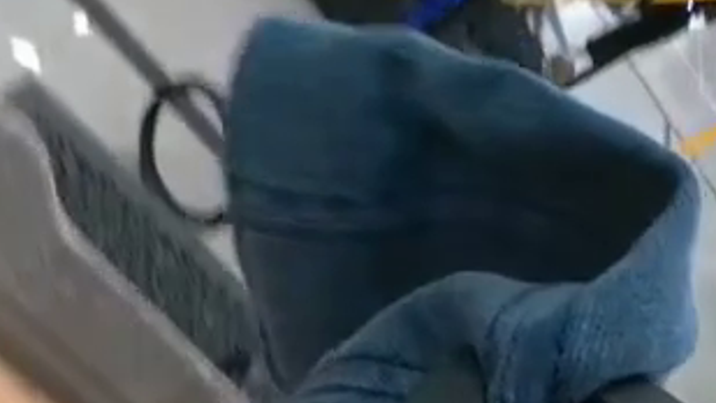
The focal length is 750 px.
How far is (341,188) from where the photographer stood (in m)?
0.14

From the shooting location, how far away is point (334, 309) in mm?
138

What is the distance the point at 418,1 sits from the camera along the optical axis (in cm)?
225.4

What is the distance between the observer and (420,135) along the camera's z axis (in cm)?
13.3

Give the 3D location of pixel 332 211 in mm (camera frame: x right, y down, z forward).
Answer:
(-4, 2, 137)

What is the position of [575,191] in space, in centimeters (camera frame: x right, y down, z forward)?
(3.6, -0.2, 12.2)

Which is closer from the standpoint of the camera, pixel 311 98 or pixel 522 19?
pixel 311 98

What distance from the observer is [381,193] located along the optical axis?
0.444 ft

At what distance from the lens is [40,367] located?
32.7cm

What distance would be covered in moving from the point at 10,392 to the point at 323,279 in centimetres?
23.7

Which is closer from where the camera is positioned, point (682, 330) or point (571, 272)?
point (682, 330)

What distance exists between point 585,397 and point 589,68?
2.93 metres

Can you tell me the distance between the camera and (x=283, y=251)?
0.460 ft

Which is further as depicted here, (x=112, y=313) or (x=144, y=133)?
(x=144, y=133)

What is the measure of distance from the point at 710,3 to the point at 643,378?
2.50 metres

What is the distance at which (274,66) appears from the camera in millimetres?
141

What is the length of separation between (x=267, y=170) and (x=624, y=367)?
3.00 inches
